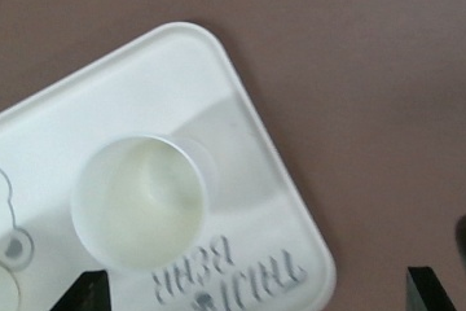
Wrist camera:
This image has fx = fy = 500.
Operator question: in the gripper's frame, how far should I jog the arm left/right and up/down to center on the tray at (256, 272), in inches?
To center the tray at (256, 272) on the tool axis, the gripper moves 0.4 inches to the left and 3.5 inches down.
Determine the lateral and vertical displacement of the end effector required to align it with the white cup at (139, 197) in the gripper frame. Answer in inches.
In the tool frame, pointing the fingers straight at the white cup at (139, 197) calls for a shift of 3.7 inches to the left and 1.5 inches down.
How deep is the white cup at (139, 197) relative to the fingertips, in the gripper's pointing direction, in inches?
Roughly 7.5 inches ahead of the tips.
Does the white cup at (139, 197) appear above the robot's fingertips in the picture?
Yes.
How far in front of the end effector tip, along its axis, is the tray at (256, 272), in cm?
Looks like 17.9 centimeters.
